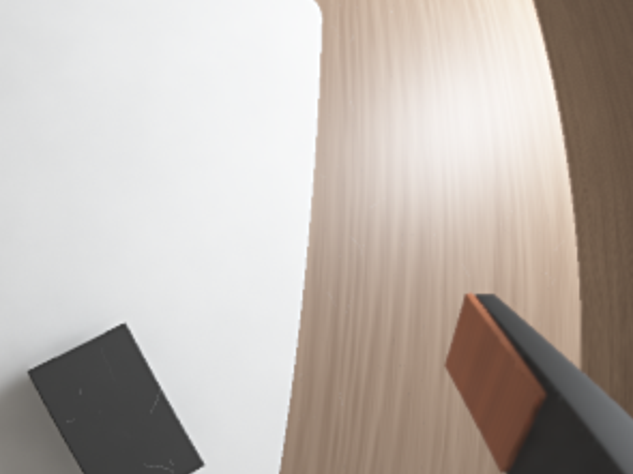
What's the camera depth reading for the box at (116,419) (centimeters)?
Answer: 18.9
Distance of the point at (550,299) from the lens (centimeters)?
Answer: 35.5
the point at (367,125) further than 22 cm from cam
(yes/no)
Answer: yes
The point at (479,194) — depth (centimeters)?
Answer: 34.2
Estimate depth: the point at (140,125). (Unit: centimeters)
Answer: 24.4
